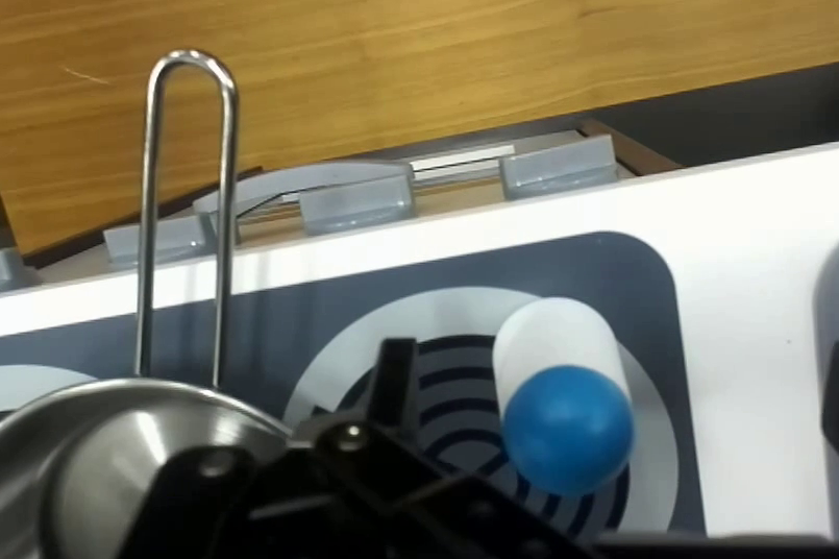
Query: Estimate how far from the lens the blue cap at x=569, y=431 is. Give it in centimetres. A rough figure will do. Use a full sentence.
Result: Measured from the camera, the blue cap at x=569, y=431 is 15 centimetres away.
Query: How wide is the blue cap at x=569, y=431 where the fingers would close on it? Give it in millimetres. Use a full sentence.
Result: The real width of the blue cap at x=569, y=431 is roughly 27 millimetres.
